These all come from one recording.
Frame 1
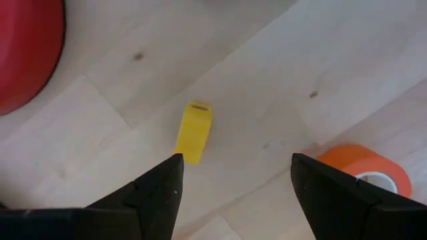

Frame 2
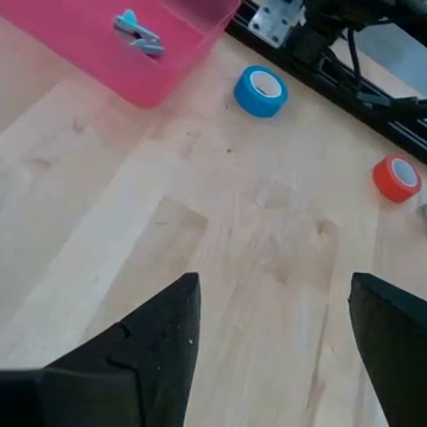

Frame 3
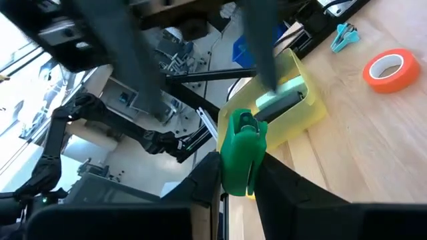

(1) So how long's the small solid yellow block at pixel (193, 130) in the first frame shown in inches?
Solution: roughly 1.5 inches
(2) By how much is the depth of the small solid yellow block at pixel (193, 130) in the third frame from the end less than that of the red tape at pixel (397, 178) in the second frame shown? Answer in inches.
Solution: 14.2 inches
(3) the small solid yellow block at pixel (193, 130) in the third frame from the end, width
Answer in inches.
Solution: roughly 0.7 inches
